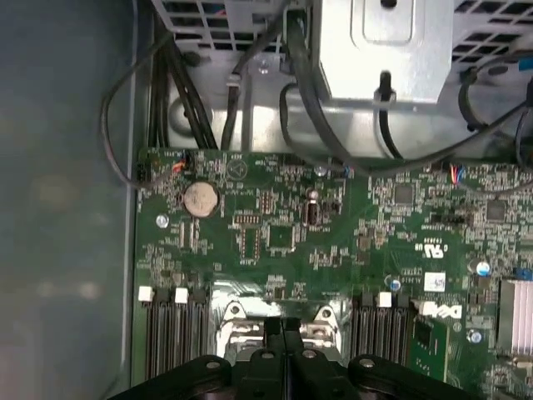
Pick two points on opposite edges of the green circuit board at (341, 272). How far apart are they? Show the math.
Physical size ~ 22.7 cm
Endpoints: (135, 265), (507, 279)
Size in pixels = sqrt((507 - 135)**2 + (279 - 265)**2) = 372 px
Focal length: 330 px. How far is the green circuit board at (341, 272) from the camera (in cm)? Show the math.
Distance = focal length * physical size / size in pixels = 330 * 22.7 / 372 = 20.1 cm
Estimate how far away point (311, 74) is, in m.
0.127
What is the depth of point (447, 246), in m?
0.202
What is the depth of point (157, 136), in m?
0.215
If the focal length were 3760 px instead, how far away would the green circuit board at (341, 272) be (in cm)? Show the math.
Distance = focal length * physical size / size in pixels = 3760 * 22.7 / 372 = 229.4 cm
